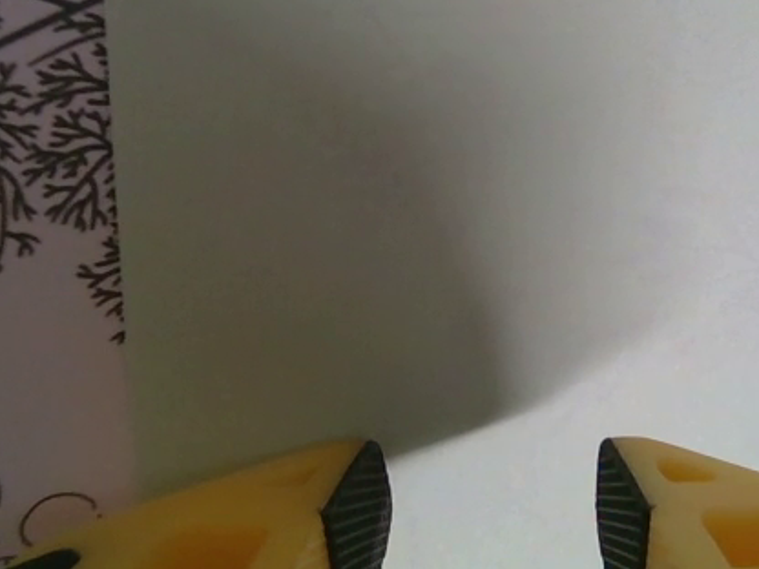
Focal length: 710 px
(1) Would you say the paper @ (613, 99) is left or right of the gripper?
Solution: Relative to my fingers, the paper @ (613, 99) is on my right.
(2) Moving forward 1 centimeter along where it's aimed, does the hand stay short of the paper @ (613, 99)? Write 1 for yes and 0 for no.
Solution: 1
